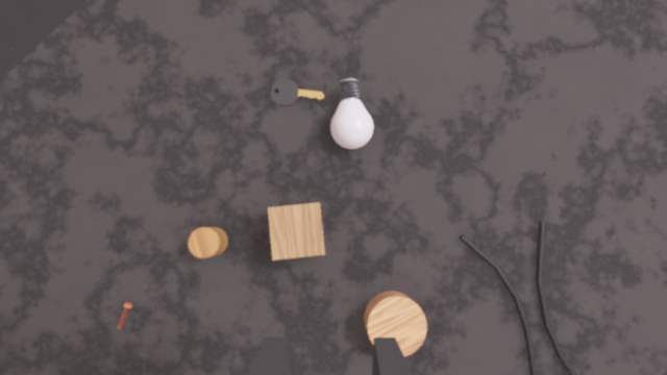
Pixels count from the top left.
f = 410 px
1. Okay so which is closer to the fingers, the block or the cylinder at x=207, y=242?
The block.
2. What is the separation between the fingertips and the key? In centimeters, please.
25.0 cm.
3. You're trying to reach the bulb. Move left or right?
Right.
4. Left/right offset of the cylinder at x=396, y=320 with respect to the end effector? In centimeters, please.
Right: 4.8 cm.
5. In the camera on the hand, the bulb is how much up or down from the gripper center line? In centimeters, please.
Up: 5.6 cm.
